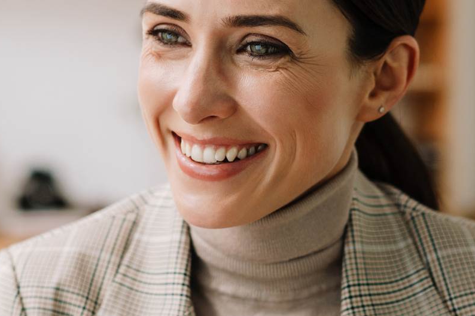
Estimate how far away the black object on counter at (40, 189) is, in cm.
337.3
